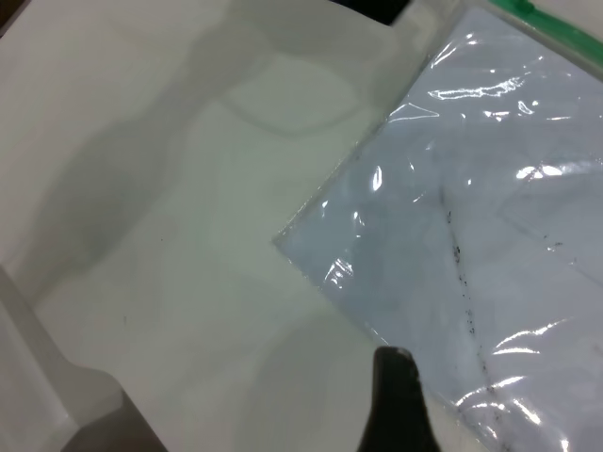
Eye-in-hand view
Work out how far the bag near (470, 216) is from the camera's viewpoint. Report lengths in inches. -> 14.2 in
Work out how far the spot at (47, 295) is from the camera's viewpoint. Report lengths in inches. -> 19.2 in
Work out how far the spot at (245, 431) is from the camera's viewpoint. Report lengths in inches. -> 15.0 in
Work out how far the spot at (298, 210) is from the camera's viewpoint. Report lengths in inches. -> 16.3 in
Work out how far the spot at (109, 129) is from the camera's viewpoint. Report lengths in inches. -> 20.3 in
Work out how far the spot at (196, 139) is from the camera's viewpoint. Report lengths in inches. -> 18.6 in
